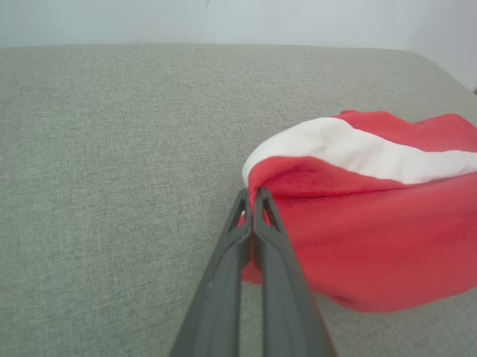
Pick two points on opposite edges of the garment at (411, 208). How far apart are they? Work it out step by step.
Actual size ≈ 16.6 cm
Edges: (386, 113), (435, 299)
Apparent size = √((435 − 386)² + (299 − 113)²) = 192 px
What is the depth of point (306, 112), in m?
0.253
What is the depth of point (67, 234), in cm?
13.9
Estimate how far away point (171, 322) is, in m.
0.129
